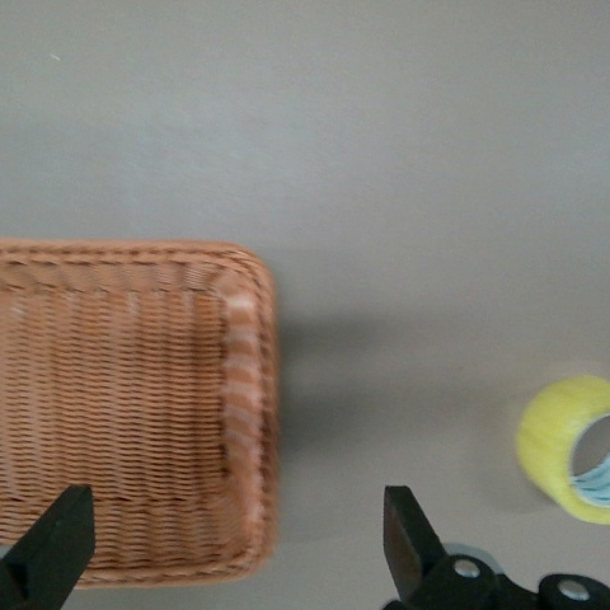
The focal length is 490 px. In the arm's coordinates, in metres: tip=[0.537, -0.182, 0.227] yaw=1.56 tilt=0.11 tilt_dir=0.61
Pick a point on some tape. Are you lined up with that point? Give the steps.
Tape: at (597, 451)
Where the gripper would land: (239, 349)
Error right in the image ≈ 0.313 m
Error up in the image ≈ -0.115 m
Image right, in the arm's axes = (cos(yaw), sin(yaw)) = (cos(1.56), sin(1.56)) = (0.011, 1.000)
Image up, in the arm's axes = (-sin(yaw), cos(yaw)) = (-1.000, 0.011)
Move = error right × image right + error up × image up = 0.313 × (0.011, 1.000) + (-0.115) × (-1.000, 0.011) = (0.118, 0.312) m
New position = tip + move = (0.537, -0.182) + (0.118, 0.312) = (0.655, 0.130) m
Length of the move = √(0.118² + 0.312²) = 0.334 m
Lined up (within 0.02 m)? 0.334 ≥ 0.02, so no
